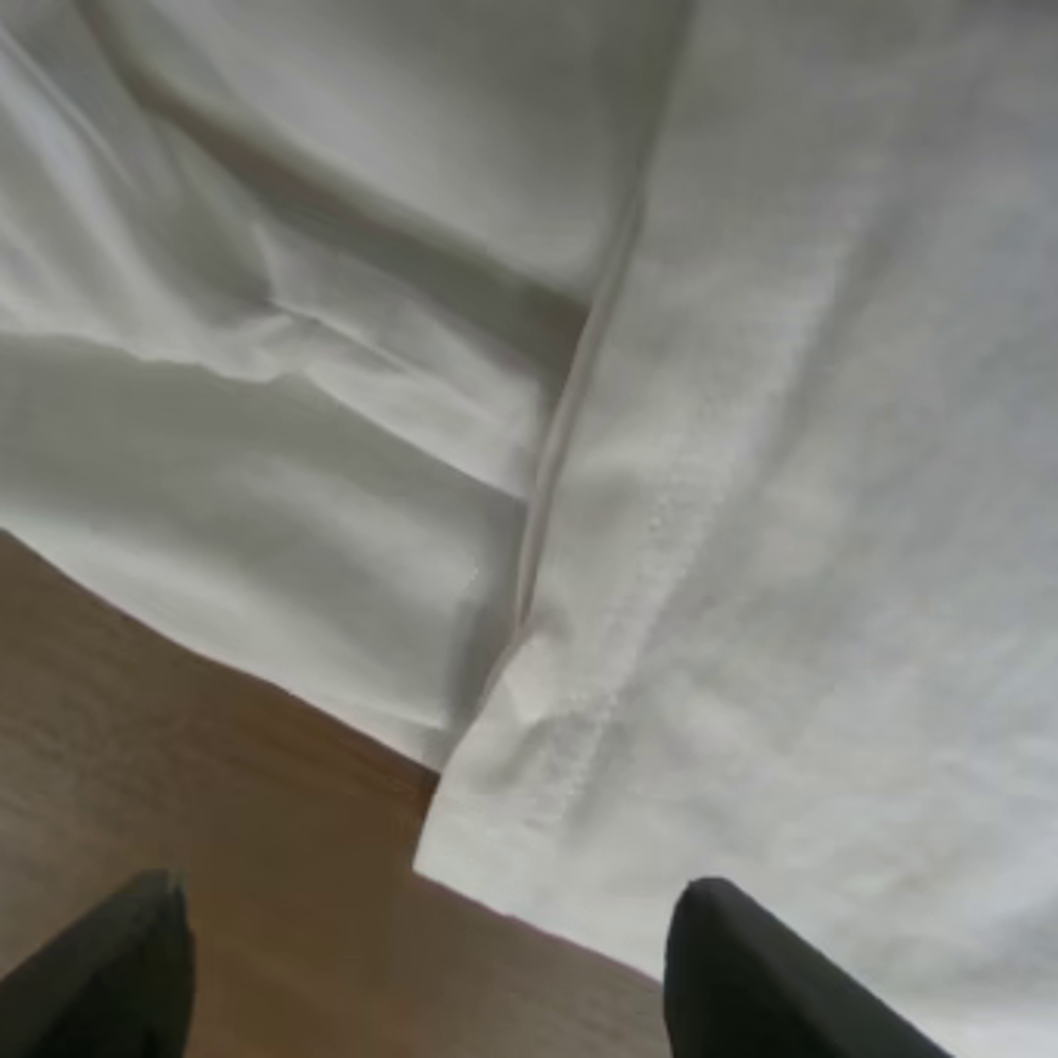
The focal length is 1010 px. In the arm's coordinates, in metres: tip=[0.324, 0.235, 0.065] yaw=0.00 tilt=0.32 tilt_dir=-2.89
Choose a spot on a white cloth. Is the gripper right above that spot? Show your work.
White cloth: pixel (966, 671)
Spot straight below the gripper: (574, 561)
Error right in the image ~ 0.057 m
Error up in the image ~ -0.008 m
Image right, in the arm's axes = (cos(yaw), sin(yaw)) = (cos(0.00), sin(0.00)) = (1.000, 0.000)
Image up, in the arm's axes = (-sin(yaw), cos(yaw)) = (0.000, 1.000)
Move = error right * image right + error up * image up = 0.057 * (1.000, 0.000) + (-0.008) * (0.000, 1.000) = (0.057, -0.008) m
Target = tip + move = (0.324, 0.235) + (0.057, -0.008) = (0.381, 0.227) m
Distance to move = sqrt(0.057**2 + (-0.008)**2) = 0.058 m
Lined up (within 0.02 m)? 0.058 >= 0.02, so no
